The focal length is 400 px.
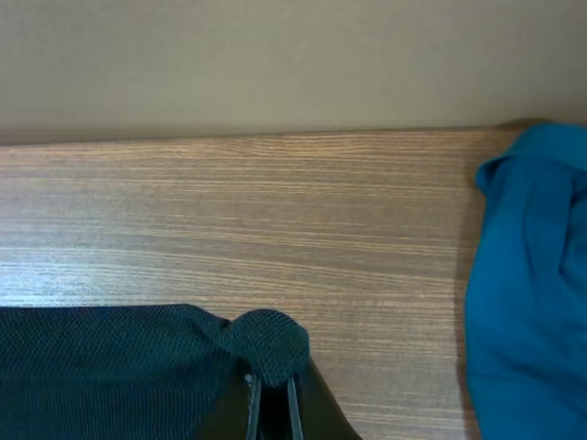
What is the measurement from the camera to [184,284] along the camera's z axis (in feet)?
1.010

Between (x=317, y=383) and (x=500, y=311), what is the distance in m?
0.252

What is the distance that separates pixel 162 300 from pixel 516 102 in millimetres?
313

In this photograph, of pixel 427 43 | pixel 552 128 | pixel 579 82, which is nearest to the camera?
pixel 427 43

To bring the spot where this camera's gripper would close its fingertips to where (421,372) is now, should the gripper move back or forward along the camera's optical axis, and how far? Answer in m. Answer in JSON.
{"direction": "forward", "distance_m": 0.186}

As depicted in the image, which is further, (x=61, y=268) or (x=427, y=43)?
(x=61, y=268)

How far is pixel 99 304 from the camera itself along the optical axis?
0.305m

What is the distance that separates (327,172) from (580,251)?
191mm

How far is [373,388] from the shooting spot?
0.278 meters

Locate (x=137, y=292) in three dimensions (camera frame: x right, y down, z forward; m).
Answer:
(-0.122, 0.057, 0.307)

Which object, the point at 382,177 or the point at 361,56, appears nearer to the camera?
the point at 361,56

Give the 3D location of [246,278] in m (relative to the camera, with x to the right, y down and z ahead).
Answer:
(-0.037, 0.045, 0.308)

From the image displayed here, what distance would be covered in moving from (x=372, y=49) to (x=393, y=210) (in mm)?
126

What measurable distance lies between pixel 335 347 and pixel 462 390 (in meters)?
0.091

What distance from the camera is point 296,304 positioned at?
299 millimetres

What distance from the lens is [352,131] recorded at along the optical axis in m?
0.345

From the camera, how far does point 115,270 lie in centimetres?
31.4

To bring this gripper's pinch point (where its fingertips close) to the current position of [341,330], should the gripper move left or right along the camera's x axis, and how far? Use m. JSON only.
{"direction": "right", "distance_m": 0.038}

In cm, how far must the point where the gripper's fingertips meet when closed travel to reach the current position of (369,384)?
20.9

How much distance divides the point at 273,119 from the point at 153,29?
11.9cm

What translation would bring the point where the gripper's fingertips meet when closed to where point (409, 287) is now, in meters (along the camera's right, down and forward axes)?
(0.090, 0.016, 0.205)

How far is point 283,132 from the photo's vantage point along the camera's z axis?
1.139 feet

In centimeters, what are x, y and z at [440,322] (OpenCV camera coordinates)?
(10.7, 7.4, 29.1)

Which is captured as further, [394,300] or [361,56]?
[394,300]

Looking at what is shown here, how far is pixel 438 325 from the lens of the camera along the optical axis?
290 mm

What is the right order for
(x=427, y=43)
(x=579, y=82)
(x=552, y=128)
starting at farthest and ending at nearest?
(x=552, y=128) → (x=579, y=82) → (x=427, y=43)

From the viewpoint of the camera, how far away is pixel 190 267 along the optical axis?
31.2 centimetres
